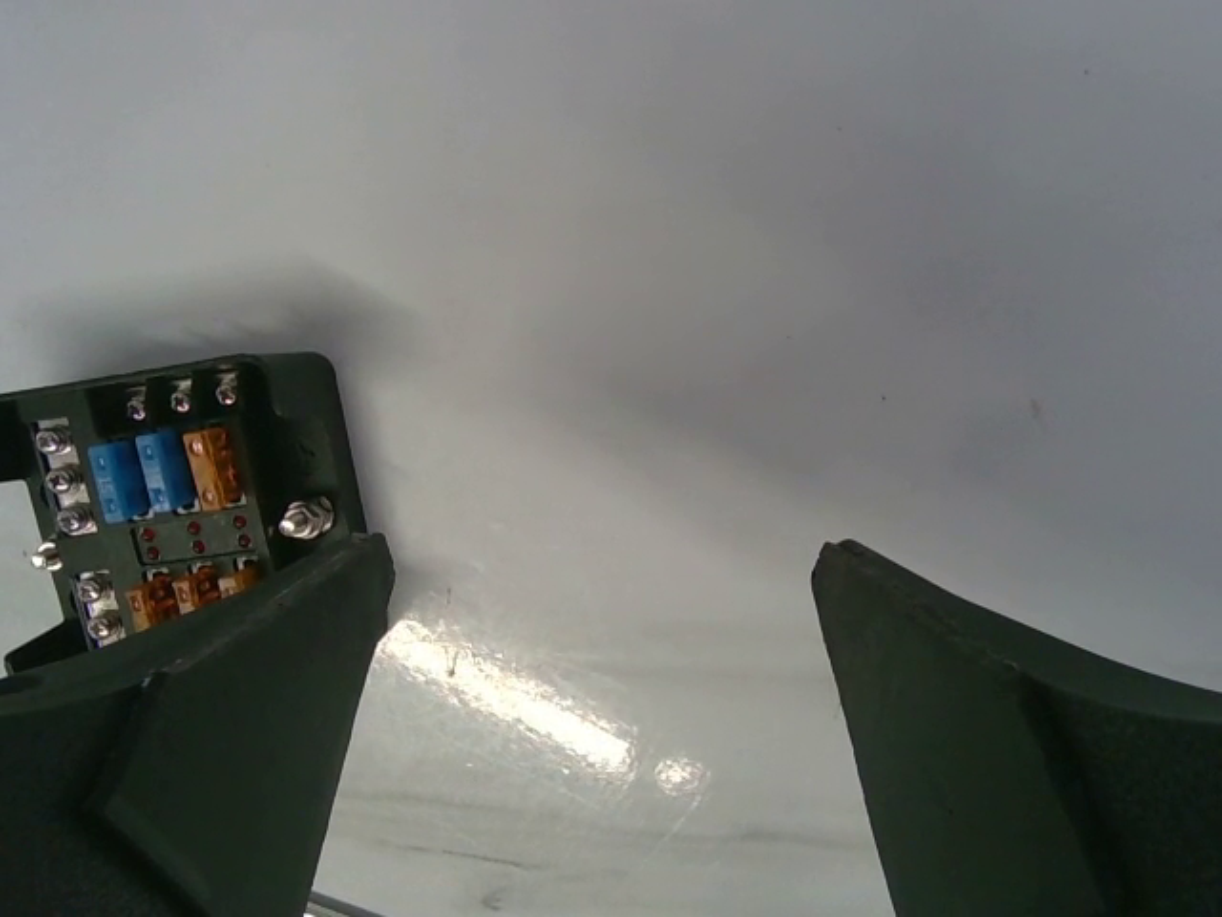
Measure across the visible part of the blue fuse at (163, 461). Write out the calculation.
Actual size ≈ 1.8 cm
Edges: (156, 432), (175, 507)
Size in the image = √((175 − 156)² + (507 − 432)²) = 77 px
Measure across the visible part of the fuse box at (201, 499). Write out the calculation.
Actual size ≈ 8.3 cm
Edges: (40, 528), (354, 473)
Size in the image = √((354 − 40)² + (528 − 473)²) = 319 px
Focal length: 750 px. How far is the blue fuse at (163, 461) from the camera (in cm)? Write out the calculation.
Distance from the camera = focal length × actual size / size in the image = 750 × 1.8 / 77 = 17.5 cm
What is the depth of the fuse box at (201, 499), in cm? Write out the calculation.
Distance from the camera = focal length × actual size / size in the image = 750 × 8.3 / 319 = 19.5 cm
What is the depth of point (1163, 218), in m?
0.178
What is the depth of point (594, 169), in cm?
18.8
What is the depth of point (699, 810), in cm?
21.5
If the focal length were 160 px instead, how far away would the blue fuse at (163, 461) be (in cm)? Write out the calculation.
Distance from the camera = focal length × actual size / size in the image = 160 × 1.8 / 77 = 3.7 cm
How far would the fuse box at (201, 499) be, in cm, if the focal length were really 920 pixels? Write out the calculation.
Distance from the camera = focal length × actual size / size in the image = 920 × 8.3 / 319 = 23.9 cm
